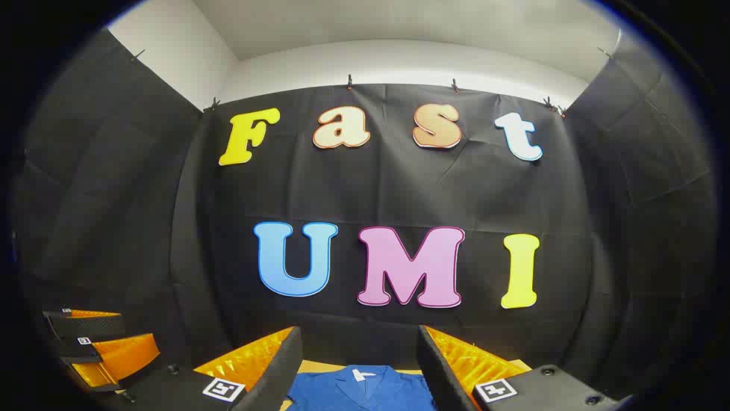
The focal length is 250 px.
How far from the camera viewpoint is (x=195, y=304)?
733 millimetres

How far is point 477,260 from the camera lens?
733mm

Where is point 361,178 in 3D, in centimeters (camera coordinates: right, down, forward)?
(-1.2, -11.5, 87.8)

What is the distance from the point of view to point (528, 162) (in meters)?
0.824

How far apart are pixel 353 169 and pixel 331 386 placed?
87.8 centimetres

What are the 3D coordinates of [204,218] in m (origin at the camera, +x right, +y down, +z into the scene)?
(-0.723, 0.049, 0.891)

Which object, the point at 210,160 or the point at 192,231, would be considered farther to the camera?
the point at 210,160

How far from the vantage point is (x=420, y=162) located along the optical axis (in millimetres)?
870

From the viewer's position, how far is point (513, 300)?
2.199ft

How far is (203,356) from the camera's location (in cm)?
66.8

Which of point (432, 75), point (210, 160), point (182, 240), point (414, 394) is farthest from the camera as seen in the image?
point (432, 75)

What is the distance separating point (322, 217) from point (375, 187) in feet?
0.762

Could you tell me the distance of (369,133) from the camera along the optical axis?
933mm

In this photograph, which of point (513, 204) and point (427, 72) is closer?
point (513, 204)

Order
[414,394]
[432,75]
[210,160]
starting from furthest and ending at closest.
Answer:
[432,75]
[210,160]
[414,394]

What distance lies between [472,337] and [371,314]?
39.0cm

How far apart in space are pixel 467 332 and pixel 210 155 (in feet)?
4.565

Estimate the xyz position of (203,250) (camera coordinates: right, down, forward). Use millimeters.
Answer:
(-711, 207, 851)

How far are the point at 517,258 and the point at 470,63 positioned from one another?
1.337 meters

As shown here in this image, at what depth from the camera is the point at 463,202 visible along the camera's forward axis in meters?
0.804

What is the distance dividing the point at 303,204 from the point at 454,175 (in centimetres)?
58.1

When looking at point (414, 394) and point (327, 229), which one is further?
point (327, 229)

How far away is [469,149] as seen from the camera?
0.868 metres
